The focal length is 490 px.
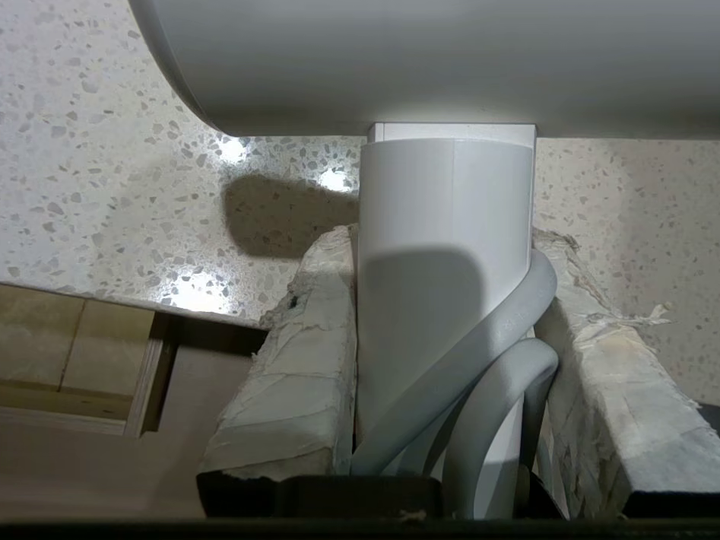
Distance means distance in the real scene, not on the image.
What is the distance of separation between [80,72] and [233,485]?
18.8cm

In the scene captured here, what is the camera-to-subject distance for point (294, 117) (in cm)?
9.2

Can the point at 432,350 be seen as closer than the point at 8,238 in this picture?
Yes

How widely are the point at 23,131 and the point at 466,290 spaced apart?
0.18 m

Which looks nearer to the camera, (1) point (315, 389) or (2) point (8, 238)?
(1) point (315, 389)

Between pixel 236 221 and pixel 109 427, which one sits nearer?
pixel 236 221

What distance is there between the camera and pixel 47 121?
0.19 m

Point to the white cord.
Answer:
[493,354]

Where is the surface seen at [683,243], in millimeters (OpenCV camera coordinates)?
(173, -15, 246)

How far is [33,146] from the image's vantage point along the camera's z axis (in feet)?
0.62

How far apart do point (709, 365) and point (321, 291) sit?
240 mm

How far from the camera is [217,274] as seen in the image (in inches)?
7.79

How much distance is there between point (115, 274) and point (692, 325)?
0.889ft

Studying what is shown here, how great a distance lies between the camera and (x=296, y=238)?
20.8 centimetres

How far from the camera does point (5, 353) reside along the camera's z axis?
34.43 inches

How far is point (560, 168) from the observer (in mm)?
229

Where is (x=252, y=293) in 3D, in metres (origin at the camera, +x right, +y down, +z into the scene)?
(-0.042, 0.009, 0.200)

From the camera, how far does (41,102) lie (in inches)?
7.52
